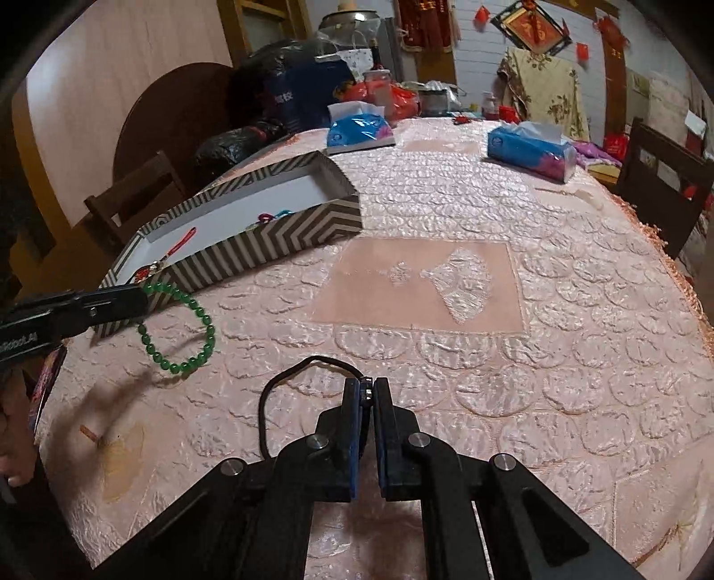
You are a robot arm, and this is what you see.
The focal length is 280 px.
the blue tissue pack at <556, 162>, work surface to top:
5 centimetres
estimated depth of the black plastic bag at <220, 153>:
73 centimetres
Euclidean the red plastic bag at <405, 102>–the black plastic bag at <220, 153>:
62 centimetres
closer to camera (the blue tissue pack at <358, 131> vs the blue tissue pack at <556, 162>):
The blue tissue pack at <556, 162>
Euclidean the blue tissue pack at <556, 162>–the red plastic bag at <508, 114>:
151 centimetres
